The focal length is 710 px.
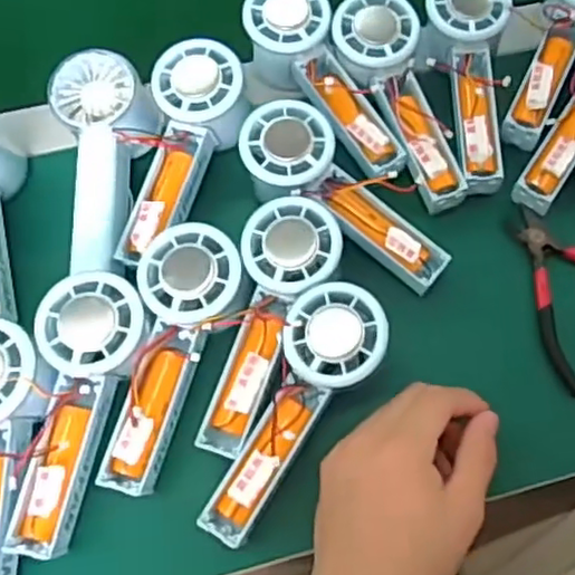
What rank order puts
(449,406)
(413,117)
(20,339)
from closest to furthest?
1. (449,406)
2. (20,339)
3. (413,117)

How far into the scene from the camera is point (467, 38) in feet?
1.491

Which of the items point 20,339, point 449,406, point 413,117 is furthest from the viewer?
point 413,117

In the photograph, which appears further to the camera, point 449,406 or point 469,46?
point 469,46

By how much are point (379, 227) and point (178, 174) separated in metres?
0.136

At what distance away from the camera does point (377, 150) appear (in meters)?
0.459

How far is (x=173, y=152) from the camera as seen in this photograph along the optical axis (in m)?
0.477

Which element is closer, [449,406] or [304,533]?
[449,406]

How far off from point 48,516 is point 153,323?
0.374 ft

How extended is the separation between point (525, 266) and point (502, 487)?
0.139 meters

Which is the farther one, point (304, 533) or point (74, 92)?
point (74, 92)

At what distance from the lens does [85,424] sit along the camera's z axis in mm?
419

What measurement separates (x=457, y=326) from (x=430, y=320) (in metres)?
0.018

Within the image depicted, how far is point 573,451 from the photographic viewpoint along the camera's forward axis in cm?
41.3

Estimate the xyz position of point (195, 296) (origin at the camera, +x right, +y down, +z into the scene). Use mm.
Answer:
(-49, 4, 411)

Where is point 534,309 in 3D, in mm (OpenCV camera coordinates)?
(159, 14, 437)

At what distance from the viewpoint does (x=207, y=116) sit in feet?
1.498

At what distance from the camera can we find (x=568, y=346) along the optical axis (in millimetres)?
427

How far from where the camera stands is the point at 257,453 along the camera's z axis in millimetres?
402

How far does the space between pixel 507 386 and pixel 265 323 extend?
15.6 cm

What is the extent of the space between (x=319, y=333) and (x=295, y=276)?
0.038 meters

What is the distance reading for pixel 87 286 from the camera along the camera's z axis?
41.9cm

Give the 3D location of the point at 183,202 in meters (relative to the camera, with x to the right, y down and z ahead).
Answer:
(-0.064, -0.056, 0.471)
